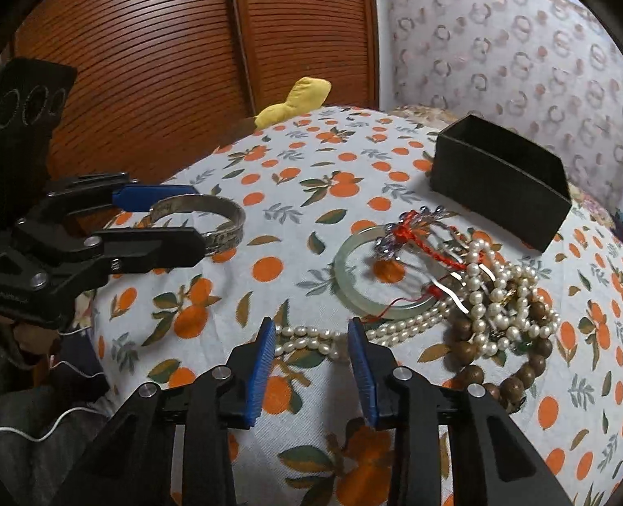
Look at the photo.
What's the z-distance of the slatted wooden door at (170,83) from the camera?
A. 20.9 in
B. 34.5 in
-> A
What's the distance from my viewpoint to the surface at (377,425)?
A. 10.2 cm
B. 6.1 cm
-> B
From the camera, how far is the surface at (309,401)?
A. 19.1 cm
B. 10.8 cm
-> B
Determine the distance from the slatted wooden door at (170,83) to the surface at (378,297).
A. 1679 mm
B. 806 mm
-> B
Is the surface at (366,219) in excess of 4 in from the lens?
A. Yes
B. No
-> A
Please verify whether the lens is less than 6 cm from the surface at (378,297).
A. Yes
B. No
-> B
